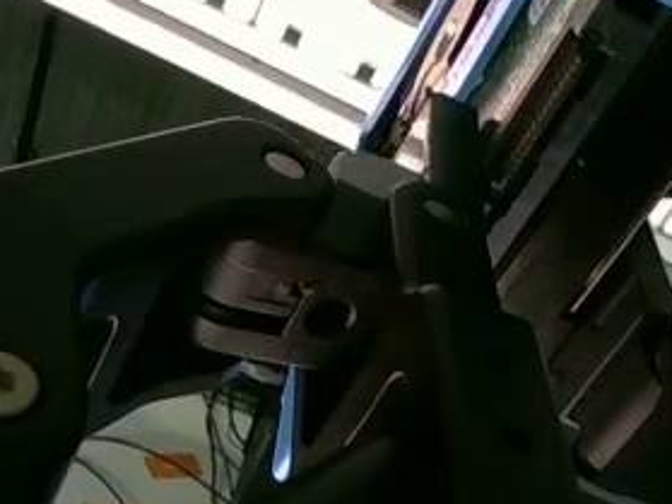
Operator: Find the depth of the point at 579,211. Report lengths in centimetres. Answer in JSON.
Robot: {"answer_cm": 13.2}
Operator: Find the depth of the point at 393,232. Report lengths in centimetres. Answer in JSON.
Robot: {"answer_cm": 11.4}
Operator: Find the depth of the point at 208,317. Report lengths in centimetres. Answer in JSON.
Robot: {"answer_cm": 10.9}
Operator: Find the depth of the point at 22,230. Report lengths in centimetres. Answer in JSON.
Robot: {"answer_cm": 8.8}
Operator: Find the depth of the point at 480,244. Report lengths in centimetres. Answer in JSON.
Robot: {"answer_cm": 11.4}
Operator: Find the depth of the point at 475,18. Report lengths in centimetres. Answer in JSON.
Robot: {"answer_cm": 18.6}
